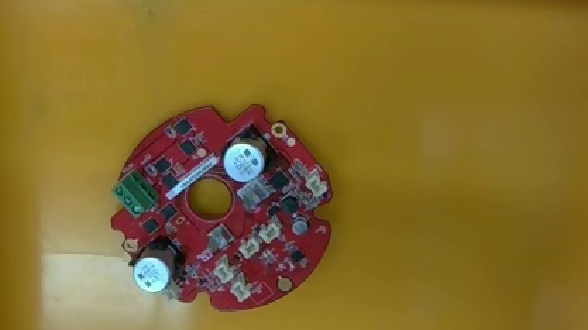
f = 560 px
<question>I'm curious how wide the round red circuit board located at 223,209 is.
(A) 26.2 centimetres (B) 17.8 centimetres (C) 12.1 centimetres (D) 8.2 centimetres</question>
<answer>(D) 8.2 centimetres</answer>
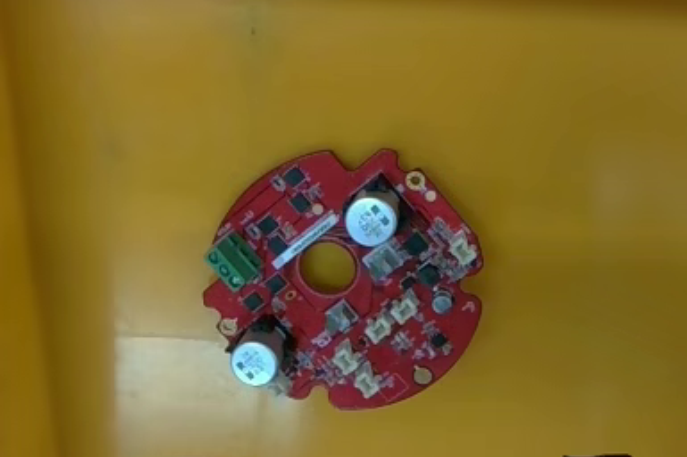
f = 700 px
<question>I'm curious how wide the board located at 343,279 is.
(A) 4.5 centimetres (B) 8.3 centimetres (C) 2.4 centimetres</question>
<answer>(B) 8.3 centimetres</answer>
